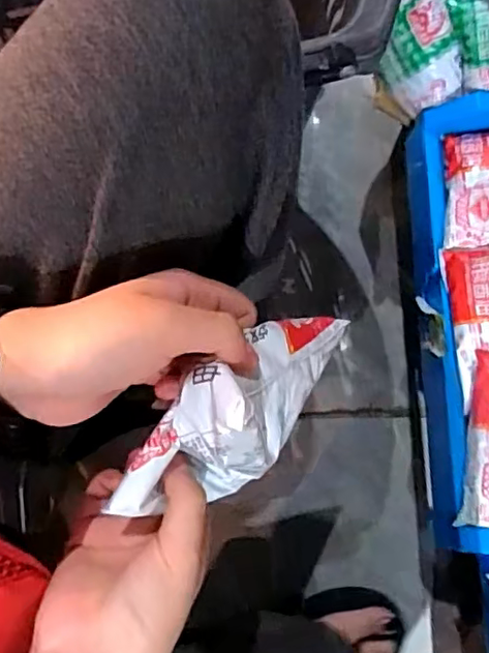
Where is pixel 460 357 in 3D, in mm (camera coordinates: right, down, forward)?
(181, 25, 534)

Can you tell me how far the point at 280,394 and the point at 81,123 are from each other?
151 millimetres

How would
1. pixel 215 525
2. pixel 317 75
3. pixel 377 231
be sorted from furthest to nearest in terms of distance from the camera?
pixel 377 231, pixel 215 525, pixel 317 75

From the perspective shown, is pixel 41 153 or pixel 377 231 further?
pixel 377 231

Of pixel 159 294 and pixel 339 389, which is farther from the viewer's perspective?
pixel 339 389

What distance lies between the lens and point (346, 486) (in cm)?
72.3

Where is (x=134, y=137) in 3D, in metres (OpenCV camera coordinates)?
(-0.043, -0.074, 0.237)

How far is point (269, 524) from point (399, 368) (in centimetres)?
23.8

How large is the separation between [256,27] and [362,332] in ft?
1.798

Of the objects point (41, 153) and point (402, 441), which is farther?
point (402, 441)

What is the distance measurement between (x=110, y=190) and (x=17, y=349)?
7.3 cm

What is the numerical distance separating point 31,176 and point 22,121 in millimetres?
22

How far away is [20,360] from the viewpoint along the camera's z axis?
23.6 centimetres

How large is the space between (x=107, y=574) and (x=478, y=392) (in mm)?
349

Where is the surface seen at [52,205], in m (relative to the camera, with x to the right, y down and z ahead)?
(-0.079, -0.050, 0.247)

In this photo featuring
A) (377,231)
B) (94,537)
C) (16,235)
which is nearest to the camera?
(16,235)

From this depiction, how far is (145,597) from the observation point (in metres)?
0.267

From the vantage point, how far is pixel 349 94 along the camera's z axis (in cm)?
83.9

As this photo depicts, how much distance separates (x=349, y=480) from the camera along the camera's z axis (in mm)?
725

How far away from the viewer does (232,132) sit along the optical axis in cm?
25.5

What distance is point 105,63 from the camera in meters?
0.228

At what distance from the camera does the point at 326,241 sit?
0.811 meters

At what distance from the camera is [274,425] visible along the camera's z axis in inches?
11.82
